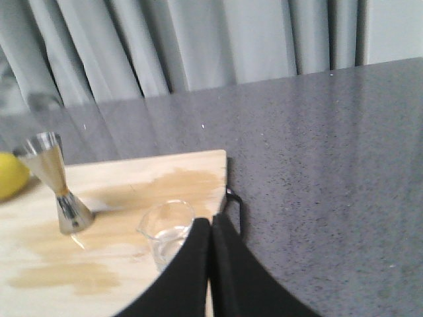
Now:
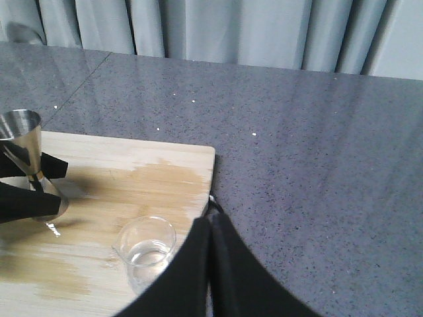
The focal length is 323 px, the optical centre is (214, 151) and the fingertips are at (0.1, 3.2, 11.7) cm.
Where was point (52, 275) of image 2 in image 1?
[84, 275]
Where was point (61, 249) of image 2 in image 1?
[91, 253]
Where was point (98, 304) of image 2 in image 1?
[128, 292]
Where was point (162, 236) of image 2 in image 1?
[187, 222]
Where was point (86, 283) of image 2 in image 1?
[116, 277]
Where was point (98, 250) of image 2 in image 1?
[125, 249]
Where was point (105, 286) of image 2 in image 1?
[134, 277]
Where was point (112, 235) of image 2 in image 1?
[137, 235]
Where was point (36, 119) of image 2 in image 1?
[56, 139]
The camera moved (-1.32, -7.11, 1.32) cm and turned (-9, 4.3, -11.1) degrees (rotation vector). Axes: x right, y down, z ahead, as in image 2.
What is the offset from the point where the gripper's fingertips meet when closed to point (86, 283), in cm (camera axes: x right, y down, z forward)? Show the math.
Same point in image 1: (116, 277)
Lens distortion: small
Corrected for the turn = (116, 277) rotated by (9, -4.3, 11.1) degrees = (76, 202)
Shift in y = 202 - 283 = -81 px
Pixels from centre = 202 - 151 = 51 px
Depth = (focal length · move down - pixels from centre · move ahead) / shift = (323 · (-7.11) - 51 · 1.32) / (-81) = (-2296.53 - 67.32) / (-81) = -2363.85 / (-81) = 29.2 cm
Right of the camera = (x - centre x) · depth / focal length = (86 - 214) · 29.2 / 323 = -11.6 cm
Down from the camera = (y - centre y) · depth / focal length = (283 - 151) · 29.2 / 323 = 11.9 cm
Offset = (right, down, depth) - fingertips = (-11.6, 11.9, 29.2) - (0.1, 3.2, 11.7) = (-11.7, 8.7, 17.5) cm
Between the fingers? no
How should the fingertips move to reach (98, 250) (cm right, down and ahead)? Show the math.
Same point in image 1: (125, 249)
Lens distortion: small
Corrected for the turn = (125, 249) rotated by (9, -4.3, 11.1) degrees = (89, 177)
Shift in y = 177 - 250 = -73 px
Pixels from centre = 177 - 151 = 26 px
Depth = (focal length · move down - pixels from centre · move ahead) / shift = (323 · (-7.11) - 26 · 1.32) / (-73) = (-2296.53 - 34.32) / (-73) = -2330.85 / (-73) = 31.9 cm
Right of the camera = (x - centre x) · depth / focal length = (98 - 214) · 31.9 / 323 = -11.5 cm
Down from the camera = (y - centre y) · depth / focal length = (250 - 151) · 31.9 / 323 = 9.8 cm
Offset = (right, down, depth) - fingertips = (-11.5, 9.8, 31.9) - (0.1, 3.2, 11.7) = (-11.6, 6.6, 20.2) cm
Between the fingers? no
